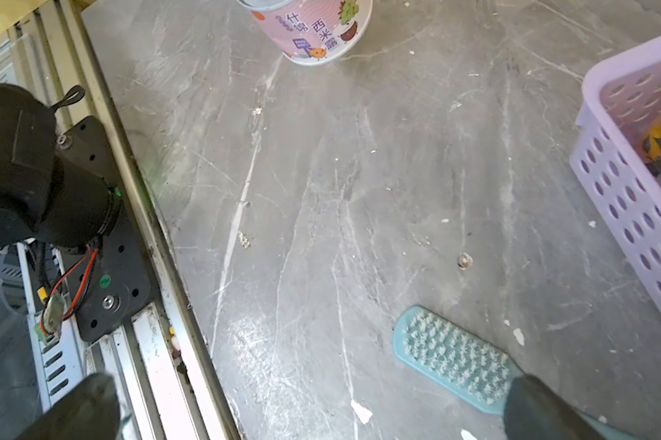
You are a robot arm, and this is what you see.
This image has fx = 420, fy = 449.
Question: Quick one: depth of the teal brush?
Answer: 25.2 centimetres

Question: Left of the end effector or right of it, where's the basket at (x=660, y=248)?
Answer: Right

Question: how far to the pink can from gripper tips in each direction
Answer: 0.2 centimetres to the right, 4.3 centimetres up and 20.2 centimetres forward

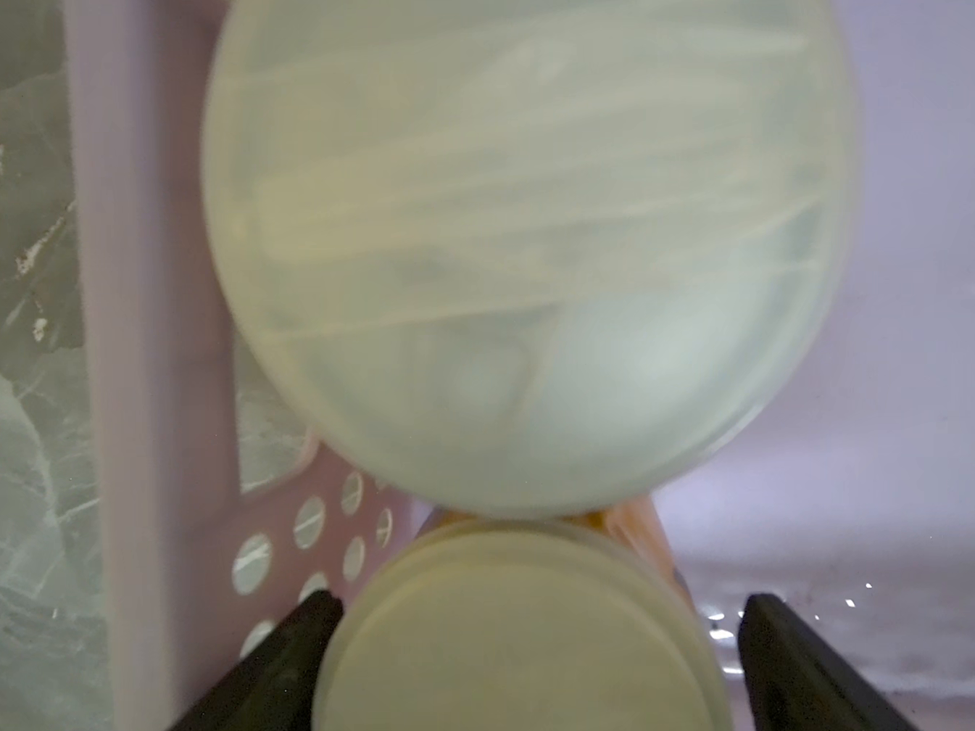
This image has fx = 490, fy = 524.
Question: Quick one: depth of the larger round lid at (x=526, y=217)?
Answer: 5.4 centimetres

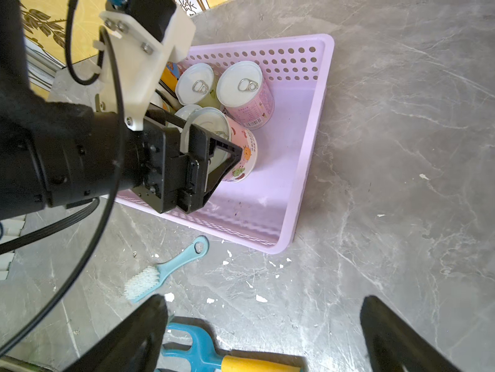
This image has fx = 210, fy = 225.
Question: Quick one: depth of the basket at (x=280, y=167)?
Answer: 32.2 centimetres

